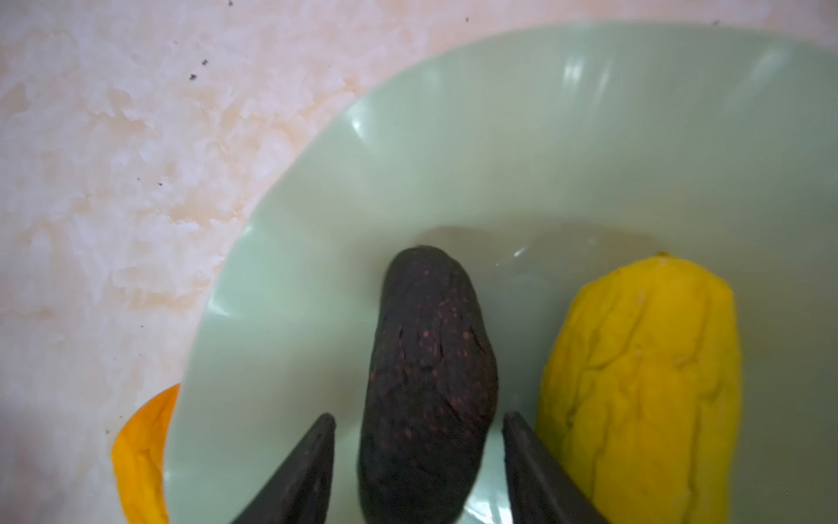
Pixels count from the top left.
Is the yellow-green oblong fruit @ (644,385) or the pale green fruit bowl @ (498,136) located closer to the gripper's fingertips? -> The yellow-green oblong fruit
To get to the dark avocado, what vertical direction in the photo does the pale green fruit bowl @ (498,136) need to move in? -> Down
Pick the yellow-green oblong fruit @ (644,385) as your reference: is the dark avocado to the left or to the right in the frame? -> Left
